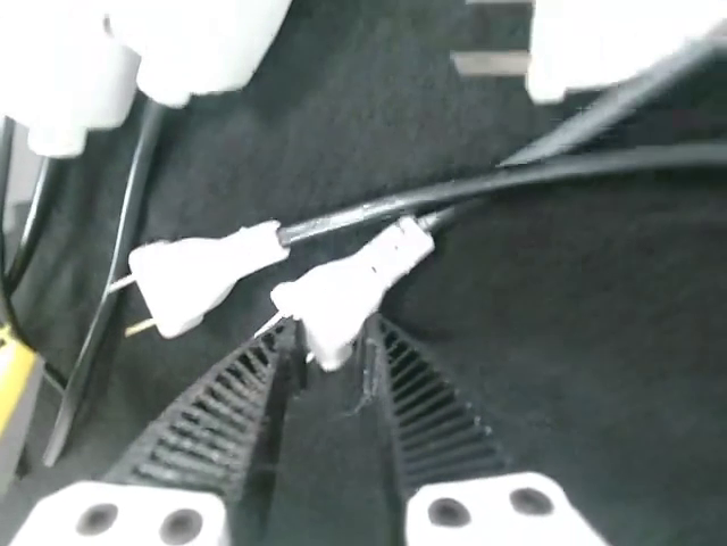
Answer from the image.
Q1. Give me the range from the camera to the surface at (423, 394).
A1. 101 millimetres

Q2. What distance separates the surface at (554, 325) from the surface at (423, 394)?
A2. 37 millimetres

Q3. Of the surface at (650, 255) and the surface at (65, 274), which is a longer way from the camera?
A3. the surface at (65, 274)

Q4. am i right that the surface at (554, 325) is further from camera than the surface at (712, 74)
Return a boolean.
A4. true

Q5. The surface at (487, 323) — depth?
A5. 121 millimetres

Q6. If I'm looking through this camera, how far away is the surface at (724, 302)?
A6. 104 millimetres

Q7. The surface at (712, 74) is how far from the surface at (724, 302)?
A7. 44 millimetres

